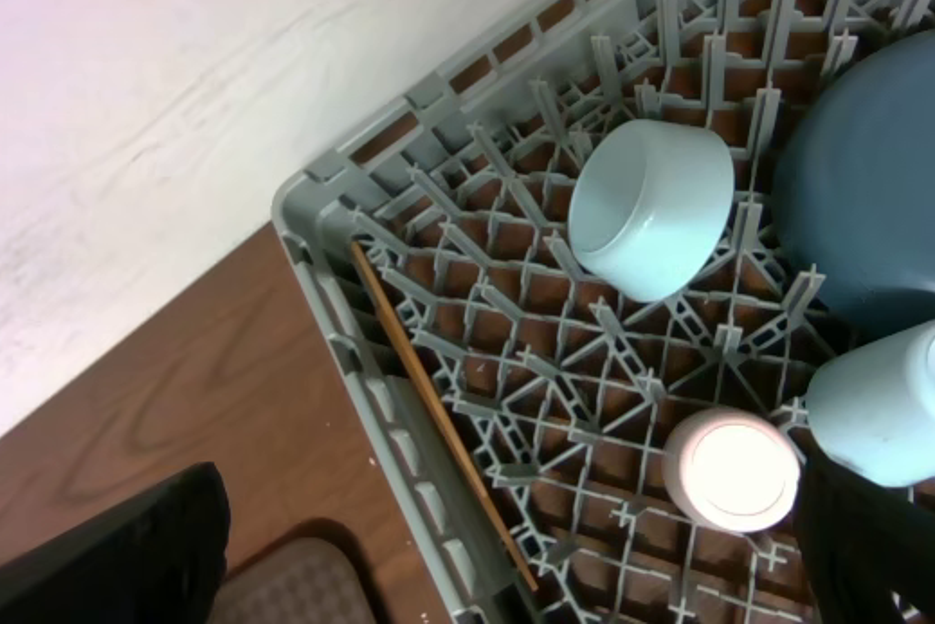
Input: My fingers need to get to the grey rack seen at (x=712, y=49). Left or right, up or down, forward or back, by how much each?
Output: right 13.8 cm / up 6.0 cm / forward 34.0 cm
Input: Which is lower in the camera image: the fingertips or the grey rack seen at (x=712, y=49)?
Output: the fingertips
